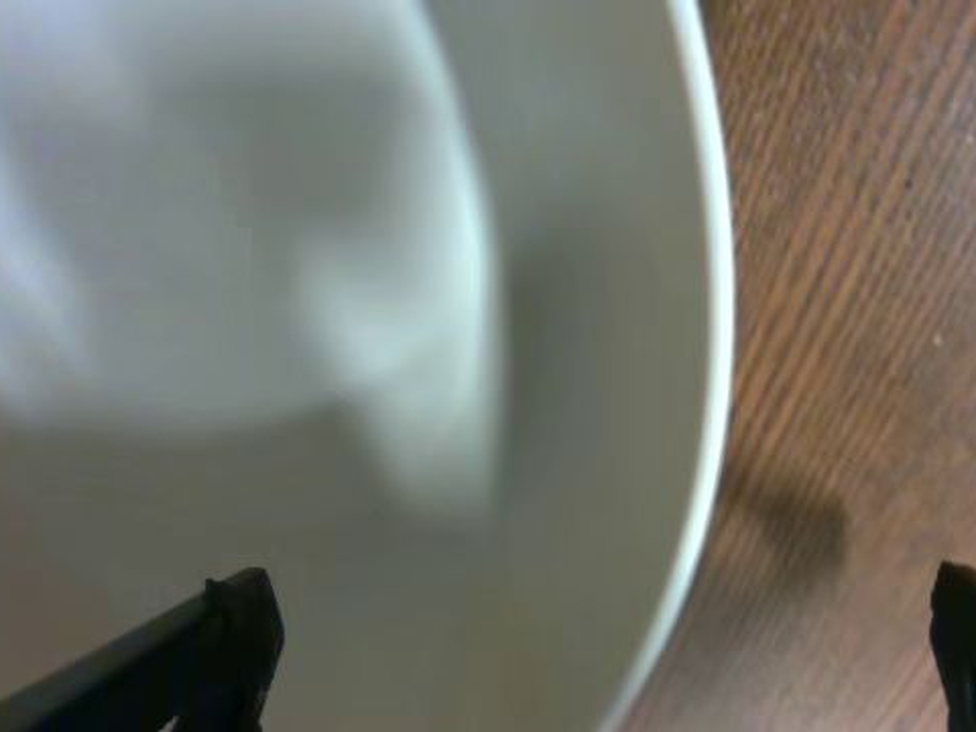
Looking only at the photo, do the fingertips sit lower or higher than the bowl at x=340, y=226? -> Lower
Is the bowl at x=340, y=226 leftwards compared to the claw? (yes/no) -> Yes
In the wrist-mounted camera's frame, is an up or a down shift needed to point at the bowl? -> Up
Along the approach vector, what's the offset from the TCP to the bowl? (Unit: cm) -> ~4.6 cm
